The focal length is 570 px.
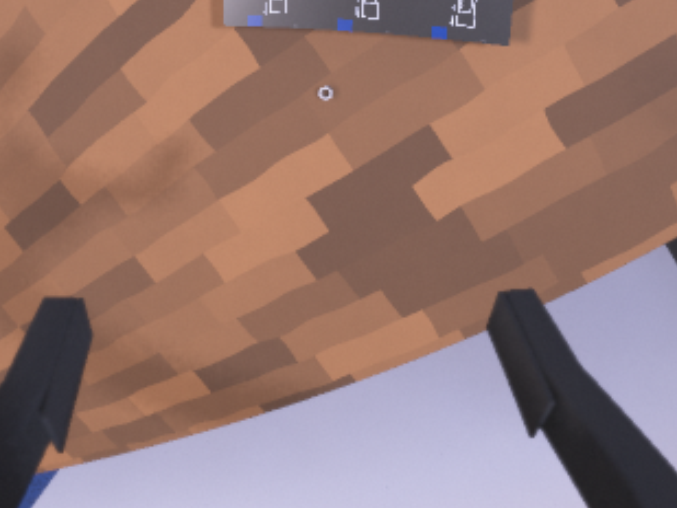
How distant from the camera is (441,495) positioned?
0.596 metres

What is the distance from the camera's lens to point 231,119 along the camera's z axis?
0.432 meters

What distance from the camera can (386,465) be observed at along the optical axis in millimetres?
693

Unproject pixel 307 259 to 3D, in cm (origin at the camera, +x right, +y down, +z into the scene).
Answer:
(-2.6, 0.5, 48.6)

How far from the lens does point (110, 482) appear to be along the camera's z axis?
1060mm

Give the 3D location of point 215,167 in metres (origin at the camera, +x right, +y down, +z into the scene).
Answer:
(-0.101, -0.072, 0.457)

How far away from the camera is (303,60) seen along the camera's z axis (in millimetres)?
399

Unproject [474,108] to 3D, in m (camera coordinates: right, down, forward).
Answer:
(0.101, -0.104, 0.396)

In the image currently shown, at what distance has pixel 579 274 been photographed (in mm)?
447

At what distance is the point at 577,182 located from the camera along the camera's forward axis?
0.409 metres

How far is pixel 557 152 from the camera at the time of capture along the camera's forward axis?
1.313 feet

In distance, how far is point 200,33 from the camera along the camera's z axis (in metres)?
0.400
